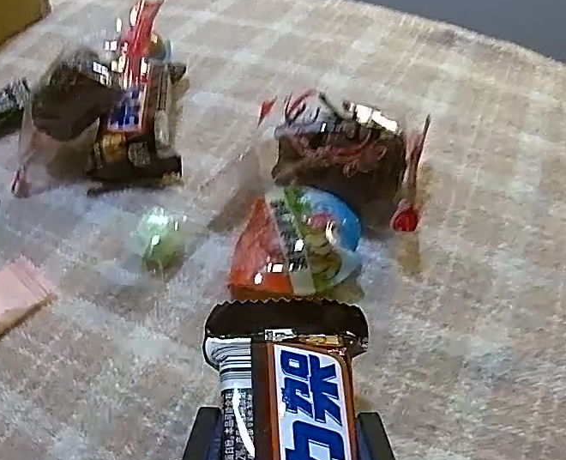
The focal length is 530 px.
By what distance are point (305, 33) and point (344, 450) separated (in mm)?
235

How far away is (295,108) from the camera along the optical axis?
0.175 metres

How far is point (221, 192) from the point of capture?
0.198 metres

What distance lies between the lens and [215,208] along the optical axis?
0.193 m

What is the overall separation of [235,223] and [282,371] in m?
0.085

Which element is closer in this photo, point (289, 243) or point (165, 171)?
point (289, 243)

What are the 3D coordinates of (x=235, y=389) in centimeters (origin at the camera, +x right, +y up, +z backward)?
(-1.0, -3.4, -11.1)

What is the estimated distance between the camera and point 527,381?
0.143 metres

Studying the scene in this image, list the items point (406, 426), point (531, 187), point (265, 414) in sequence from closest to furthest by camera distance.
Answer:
1. point (265, 414)
2. point (406, 426)
3. point (531, 187)

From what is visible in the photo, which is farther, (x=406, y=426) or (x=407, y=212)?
(x=407, y=212)

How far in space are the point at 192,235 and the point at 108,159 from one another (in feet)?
0.152

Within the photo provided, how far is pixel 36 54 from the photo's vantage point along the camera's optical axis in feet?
0.924

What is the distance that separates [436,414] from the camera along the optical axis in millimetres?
139

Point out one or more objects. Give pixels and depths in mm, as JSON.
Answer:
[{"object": "chocolate bar", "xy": [292, 455], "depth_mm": 98}]

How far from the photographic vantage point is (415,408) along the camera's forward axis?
14.0 cm

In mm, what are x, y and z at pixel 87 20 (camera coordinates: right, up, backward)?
(-123, 137, -304)

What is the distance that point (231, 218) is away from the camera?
189 mm
